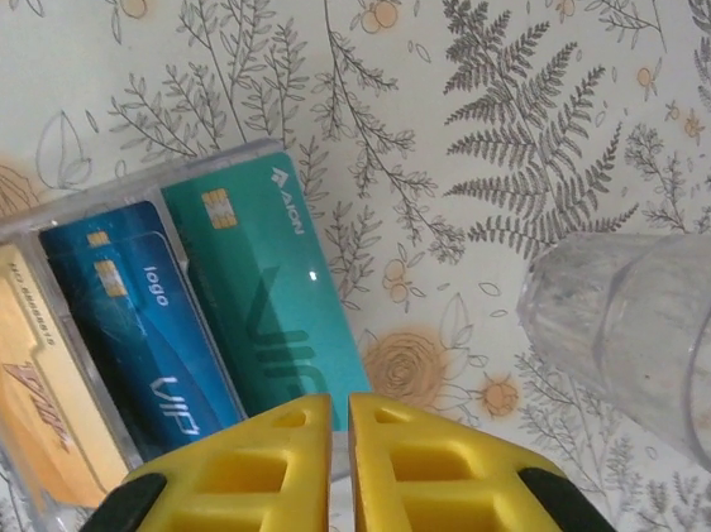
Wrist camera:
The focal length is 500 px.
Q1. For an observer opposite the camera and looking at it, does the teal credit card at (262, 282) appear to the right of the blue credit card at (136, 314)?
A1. No

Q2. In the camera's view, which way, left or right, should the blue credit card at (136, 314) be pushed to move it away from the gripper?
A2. Left

